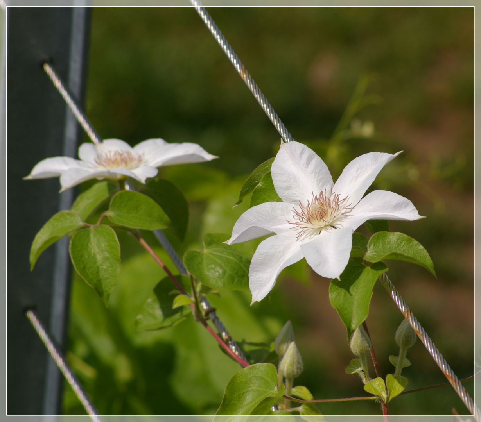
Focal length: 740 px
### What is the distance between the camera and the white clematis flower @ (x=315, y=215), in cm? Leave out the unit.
43.3

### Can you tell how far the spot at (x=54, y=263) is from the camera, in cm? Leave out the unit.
62.8

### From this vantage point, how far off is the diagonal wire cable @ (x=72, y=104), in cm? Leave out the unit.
54.5

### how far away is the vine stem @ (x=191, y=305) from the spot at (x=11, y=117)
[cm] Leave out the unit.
20.4

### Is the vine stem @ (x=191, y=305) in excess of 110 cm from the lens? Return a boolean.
false

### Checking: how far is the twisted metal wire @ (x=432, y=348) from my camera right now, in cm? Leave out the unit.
38.9

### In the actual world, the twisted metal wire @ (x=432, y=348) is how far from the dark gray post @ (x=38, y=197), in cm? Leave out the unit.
35.0

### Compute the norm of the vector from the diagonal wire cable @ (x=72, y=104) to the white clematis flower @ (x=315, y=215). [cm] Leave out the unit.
21.8

